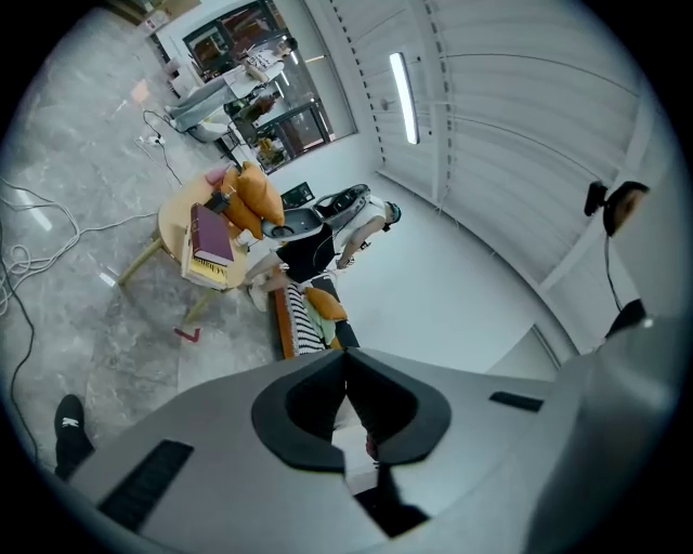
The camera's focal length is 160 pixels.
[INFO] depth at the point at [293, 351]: 115cm
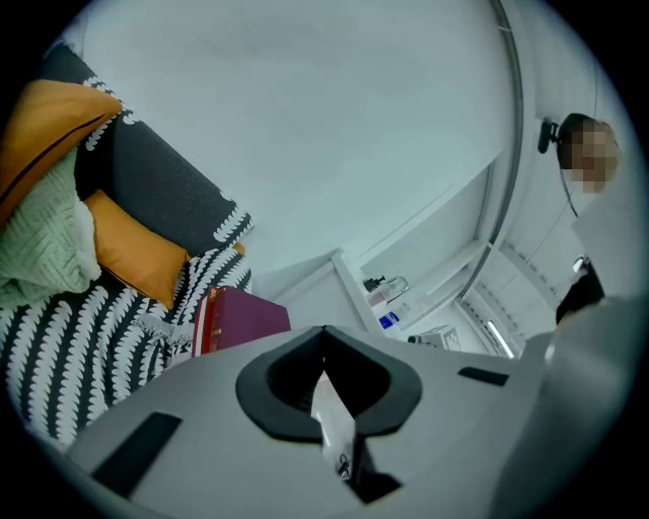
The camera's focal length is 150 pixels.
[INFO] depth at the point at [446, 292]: 233cm
